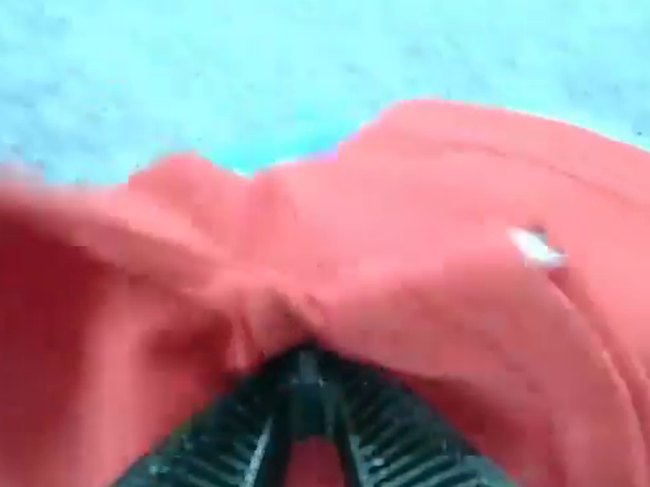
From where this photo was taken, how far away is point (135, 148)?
Point (135, 148) sits about 0.221m away.
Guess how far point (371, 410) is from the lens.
It's 0.105m away.
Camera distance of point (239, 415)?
The camera is 0.106m from point (239, 415).
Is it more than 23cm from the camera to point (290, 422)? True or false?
False.
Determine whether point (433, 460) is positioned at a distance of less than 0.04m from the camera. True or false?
False.
